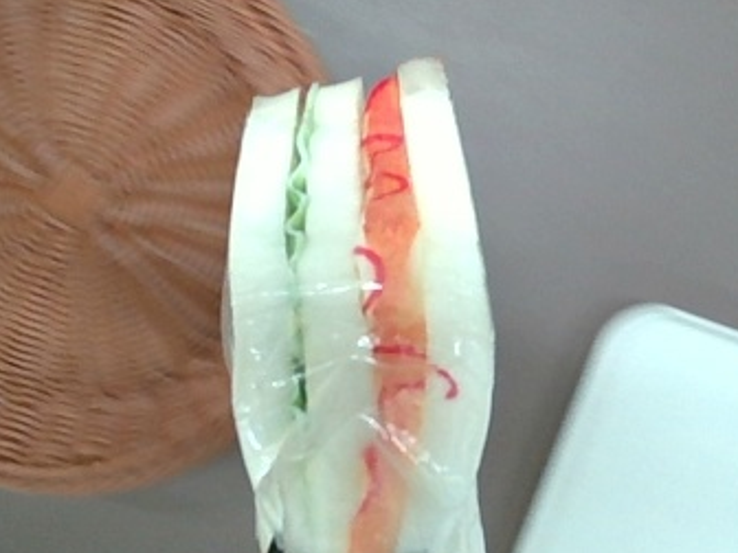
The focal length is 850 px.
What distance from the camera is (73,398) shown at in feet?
1.552

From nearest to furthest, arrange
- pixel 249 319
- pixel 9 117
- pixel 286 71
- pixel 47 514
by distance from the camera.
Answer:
pixel 249 319 → pixel 286 71 → pixel 9 117 → pixel 47 514

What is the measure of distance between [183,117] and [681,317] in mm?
292

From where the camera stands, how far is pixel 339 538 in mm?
130

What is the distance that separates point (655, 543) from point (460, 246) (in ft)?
1.323

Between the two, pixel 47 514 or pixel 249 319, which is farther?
pixel 47 514

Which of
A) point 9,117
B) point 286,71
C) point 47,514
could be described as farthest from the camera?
point 47,514

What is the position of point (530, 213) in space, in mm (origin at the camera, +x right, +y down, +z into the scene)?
(89, -34, 465)

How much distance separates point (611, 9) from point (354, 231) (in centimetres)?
35.2

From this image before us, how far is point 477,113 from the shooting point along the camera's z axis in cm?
45.8

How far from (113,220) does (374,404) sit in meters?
0.352

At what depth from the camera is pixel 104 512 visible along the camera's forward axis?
19.48 inches

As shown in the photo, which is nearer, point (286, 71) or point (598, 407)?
point (286, 71)

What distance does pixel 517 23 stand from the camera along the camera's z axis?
450mm

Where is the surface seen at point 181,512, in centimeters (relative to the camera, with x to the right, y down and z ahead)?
(-10.7, 13.5, 49.4)

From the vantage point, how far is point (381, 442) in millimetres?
137

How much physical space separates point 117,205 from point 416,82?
31.7 cm

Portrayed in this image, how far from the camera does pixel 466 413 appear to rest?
0.141 m

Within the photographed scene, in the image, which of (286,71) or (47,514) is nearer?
(286,71)

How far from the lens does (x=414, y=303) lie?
0.474ft

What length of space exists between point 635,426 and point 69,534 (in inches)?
12.99

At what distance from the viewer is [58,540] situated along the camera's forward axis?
1.636ft

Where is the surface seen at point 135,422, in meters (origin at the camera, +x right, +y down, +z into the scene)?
(-0.123, 0.077, 0.457)
